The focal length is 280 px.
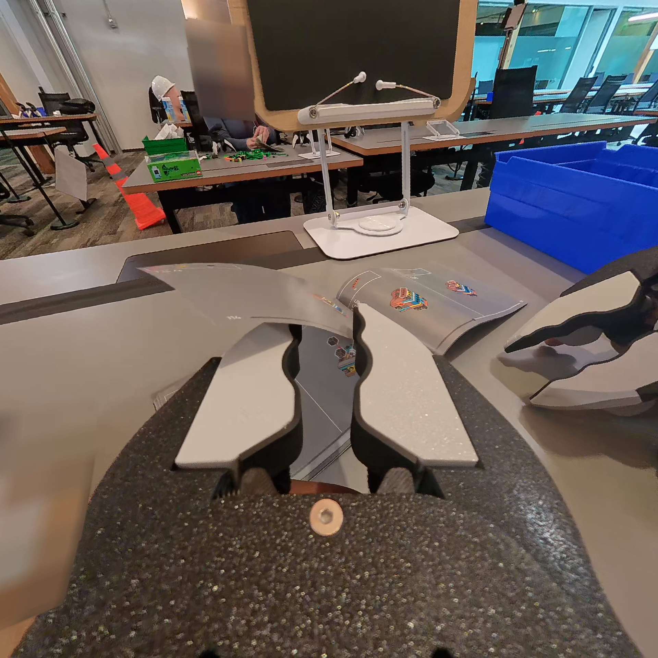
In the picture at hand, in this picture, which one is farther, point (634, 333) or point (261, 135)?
point (261, 135)

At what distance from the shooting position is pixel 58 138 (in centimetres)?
405.8

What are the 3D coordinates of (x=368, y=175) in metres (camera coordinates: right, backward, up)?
(0.285, -1.988, 1.105)

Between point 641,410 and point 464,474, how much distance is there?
22.7 centimetres

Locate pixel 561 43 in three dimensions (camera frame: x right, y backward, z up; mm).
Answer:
(4198, -4991, 5158)

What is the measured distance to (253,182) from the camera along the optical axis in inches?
64.62

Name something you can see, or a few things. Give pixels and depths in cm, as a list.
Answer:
- white flat-based stand [381,231]: 44.0 cm

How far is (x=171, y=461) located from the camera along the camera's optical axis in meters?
0.06

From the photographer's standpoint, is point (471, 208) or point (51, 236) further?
point (51, 236)

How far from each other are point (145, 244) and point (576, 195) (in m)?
0.60

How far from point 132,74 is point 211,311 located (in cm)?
751.6

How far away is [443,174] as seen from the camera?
366.4cm

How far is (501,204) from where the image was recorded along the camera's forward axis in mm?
427

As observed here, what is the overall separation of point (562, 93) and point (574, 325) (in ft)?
22.55

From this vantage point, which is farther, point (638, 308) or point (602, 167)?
point (602, 167)

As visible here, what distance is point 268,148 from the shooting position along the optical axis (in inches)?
72.05

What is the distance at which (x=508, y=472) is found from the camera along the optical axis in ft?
0.20

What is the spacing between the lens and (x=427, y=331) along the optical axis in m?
0.23
